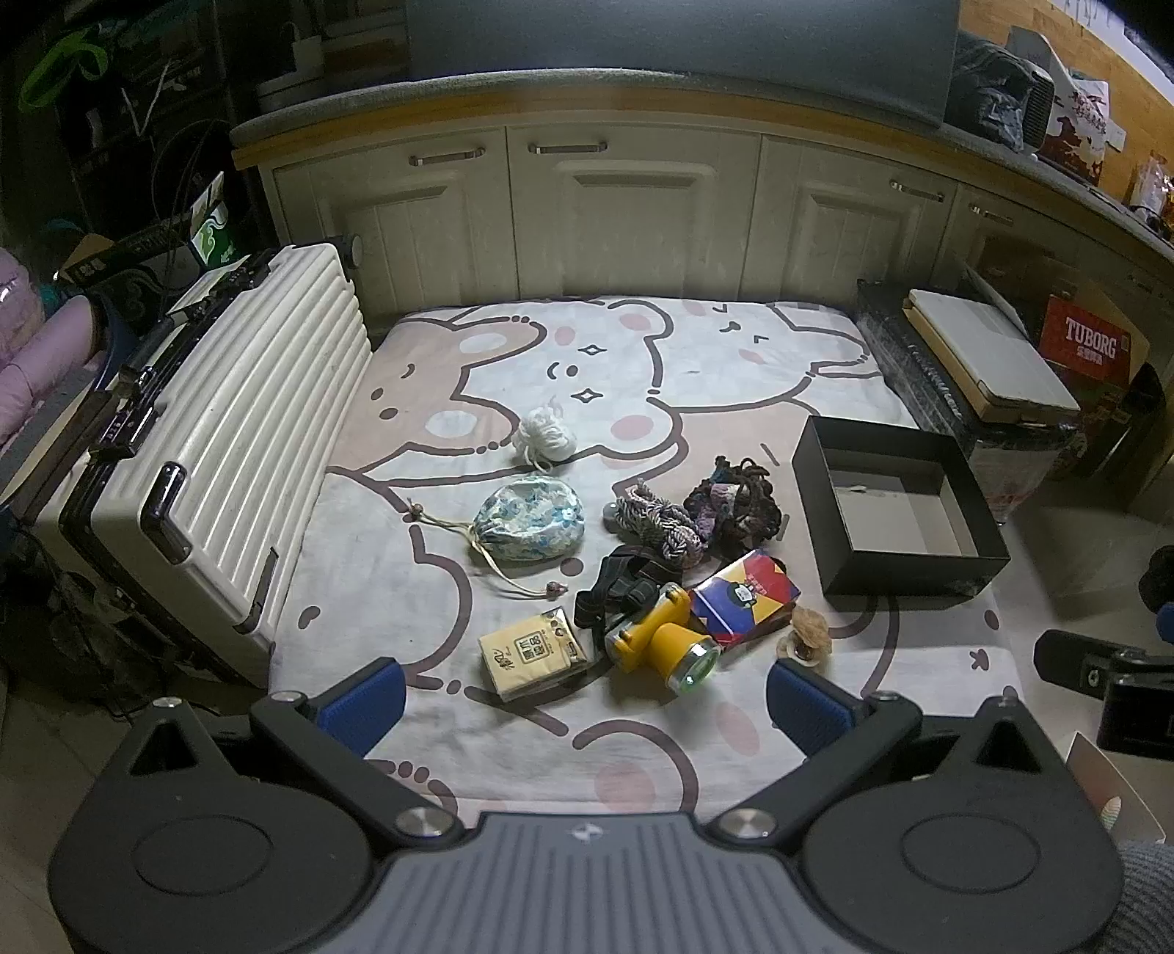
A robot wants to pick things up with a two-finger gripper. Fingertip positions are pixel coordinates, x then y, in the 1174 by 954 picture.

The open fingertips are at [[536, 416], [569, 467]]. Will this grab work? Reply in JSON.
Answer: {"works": true}

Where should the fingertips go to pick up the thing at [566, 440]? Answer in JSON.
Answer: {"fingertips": [[506, 452], [580, 429]]}

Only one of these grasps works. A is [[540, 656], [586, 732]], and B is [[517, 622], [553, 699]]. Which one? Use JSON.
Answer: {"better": "B", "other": "finger_hits_object"}

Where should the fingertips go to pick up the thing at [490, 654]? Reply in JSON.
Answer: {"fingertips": [[493, 699], [591, 655]]}

